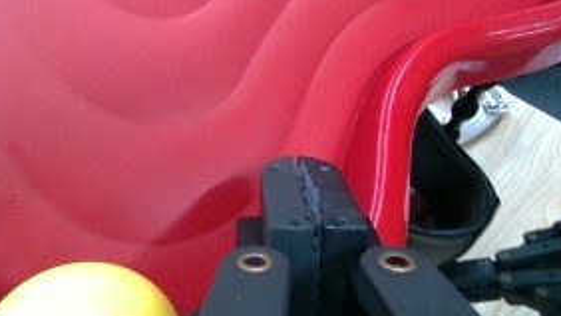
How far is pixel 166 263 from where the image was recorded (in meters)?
0.118

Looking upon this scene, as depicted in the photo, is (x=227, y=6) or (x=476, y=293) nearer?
(x=227, y=6)

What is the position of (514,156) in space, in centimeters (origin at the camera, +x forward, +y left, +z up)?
(53.8, -28.1, 0.1)

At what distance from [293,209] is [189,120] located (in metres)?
0.057

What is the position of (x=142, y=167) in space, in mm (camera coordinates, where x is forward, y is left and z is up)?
(120, 39, -3)

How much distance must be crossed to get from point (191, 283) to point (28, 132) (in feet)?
0.191

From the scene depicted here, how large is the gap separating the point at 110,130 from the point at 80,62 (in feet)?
0.063

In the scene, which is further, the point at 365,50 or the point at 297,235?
the point at 365,50

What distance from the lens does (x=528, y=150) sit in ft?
1.789

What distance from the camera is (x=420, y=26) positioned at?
176 mm

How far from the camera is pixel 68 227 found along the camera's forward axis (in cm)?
10.8

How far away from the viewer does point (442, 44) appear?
15.3 centimetres

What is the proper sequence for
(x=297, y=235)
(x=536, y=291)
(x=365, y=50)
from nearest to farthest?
(x=297, y=235) → (x=365, y=50) → (x=536, y=291)

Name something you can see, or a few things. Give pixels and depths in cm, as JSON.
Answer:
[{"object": "red lid", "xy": [132, 100], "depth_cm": 12.1}]

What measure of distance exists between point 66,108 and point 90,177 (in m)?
0.019

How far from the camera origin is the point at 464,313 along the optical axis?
61 mm

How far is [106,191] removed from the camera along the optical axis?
0.114 metres

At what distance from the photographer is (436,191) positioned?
1.137 feet
